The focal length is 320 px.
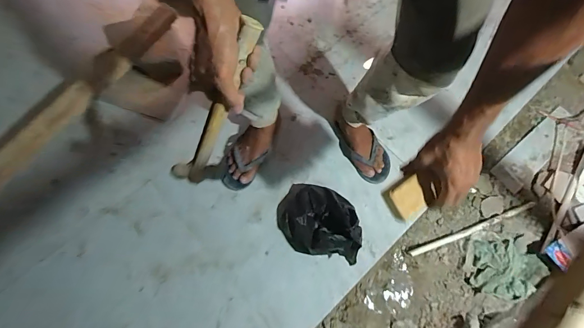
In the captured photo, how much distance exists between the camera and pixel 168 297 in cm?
85.0

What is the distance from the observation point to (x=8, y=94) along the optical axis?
1.083 meters

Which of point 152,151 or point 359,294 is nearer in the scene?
point 359,294

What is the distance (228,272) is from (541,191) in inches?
39.11

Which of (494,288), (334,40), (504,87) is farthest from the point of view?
(334,40)

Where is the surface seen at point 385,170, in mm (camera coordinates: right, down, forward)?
(279, 19, 970)

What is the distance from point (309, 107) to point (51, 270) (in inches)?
34.59

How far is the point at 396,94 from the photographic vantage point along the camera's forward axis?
67.2cm

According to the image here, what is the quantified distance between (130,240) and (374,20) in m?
1.129

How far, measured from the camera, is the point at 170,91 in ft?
3.534

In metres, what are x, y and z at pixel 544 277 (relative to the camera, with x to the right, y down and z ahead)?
(0.694, 0.311, 0.891)

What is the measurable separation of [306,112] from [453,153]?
64.1 cm

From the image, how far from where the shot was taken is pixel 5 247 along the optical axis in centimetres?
95.8

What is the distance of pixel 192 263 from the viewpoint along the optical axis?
0.881 m

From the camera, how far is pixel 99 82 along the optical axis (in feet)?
3.223

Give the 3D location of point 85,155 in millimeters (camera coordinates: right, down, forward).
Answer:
(-629, -26, 988)

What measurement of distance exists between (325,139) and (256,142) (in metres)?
0.226

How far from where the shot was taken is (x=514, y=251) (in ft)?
3.028

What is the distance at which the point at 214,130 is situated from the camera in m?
0.496

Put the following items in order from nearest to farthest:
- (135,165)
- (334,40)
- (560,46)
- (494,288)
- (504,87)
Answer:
(560,46) < (504,87) < (494,288) < (135,165) < (334,40)

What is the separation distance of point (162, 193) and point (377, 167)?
25.57 inches

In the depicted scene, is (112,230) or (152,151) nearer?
(112,230)

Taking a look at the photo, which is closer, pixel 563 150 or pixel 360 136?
pixel 360 136
